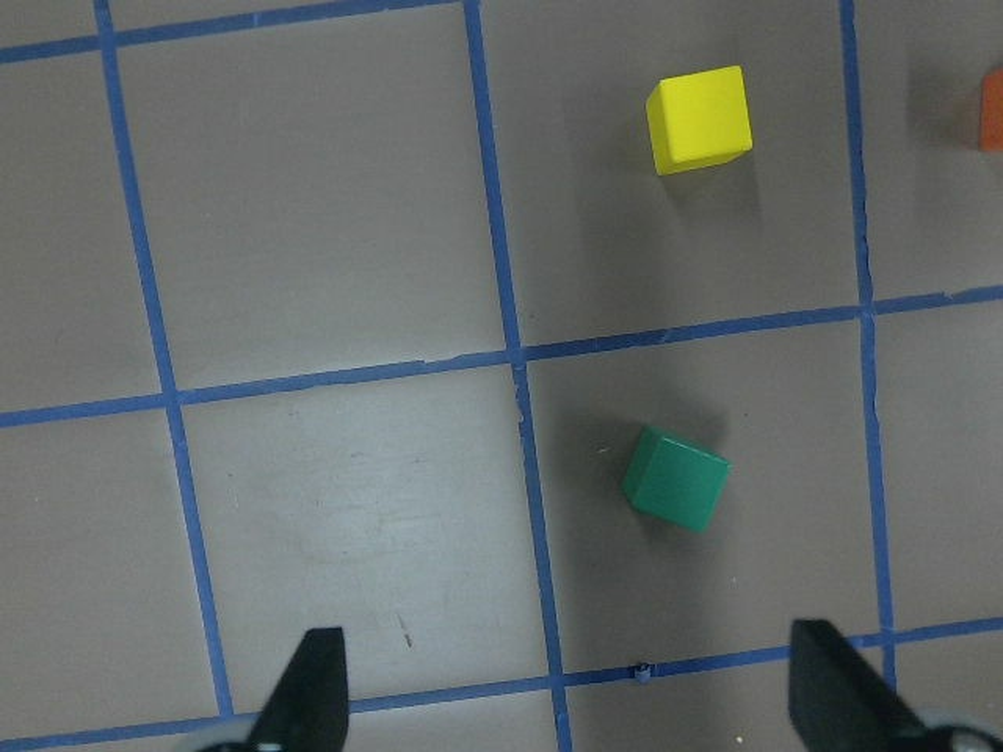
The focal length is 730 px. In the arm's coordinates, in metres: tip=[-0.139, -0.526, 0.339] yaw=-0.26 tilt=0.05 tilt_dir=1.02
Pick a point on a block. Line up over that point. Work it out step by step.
Block: at (698, 110)
Going straight down, the gripper lands at: (521, 428)
Error right in the image ≈ 0.108 m
Error up in the image ≈ 0.195 m
Image right, in the arm's axes = (cos(yaw), sin(yaw)) = (cos(-0.26), sin(-0.26)) = (0.966, -0.257)
Image up, in the arm's axes = (-sin(yaw), cos(yaw)) = (0.257, 0.966)
Move = error right * image right + error up * image up = 0.108 * (0.966, -0.257) + 0.195 * (0.257, 0.966) = (0.154, 0.161) m
Goal = tip + move = (-0.139, -0.526) + (0.154, 0.161) = (0.015, -0.365) m
Distance to move = sqrt(0.154^2 + 0.161^2) = 0.223 m
Lined up already (within 0.02 m)? 0.223 >= 0.02, so no
